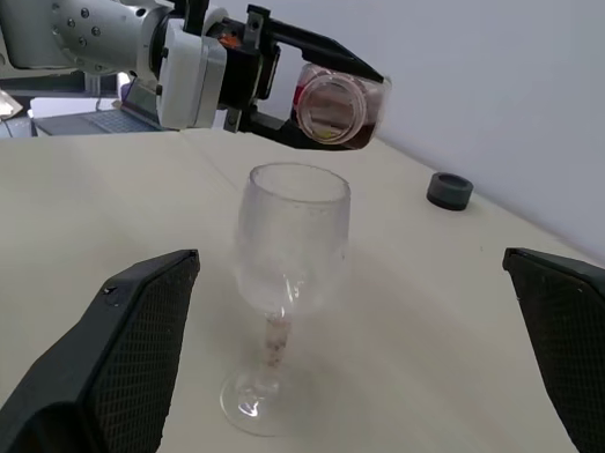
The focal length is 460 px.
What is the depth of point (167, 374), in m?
0.08
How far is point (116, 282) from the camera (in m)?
0.08
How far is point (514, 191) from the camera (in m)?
0.72
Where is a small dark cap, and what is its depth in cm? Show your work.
Position in the image: (449, 191)
Opposite edges: (429, 185), (469, 198)
Span in the image = sqrt((469 - 429)**2 + (198 - 185)**2) = 42 px
True span ~ 6.0 cm
Depth = focal length * true span / span in the image = 460 * 6.0 / 42 = 65.7 cm
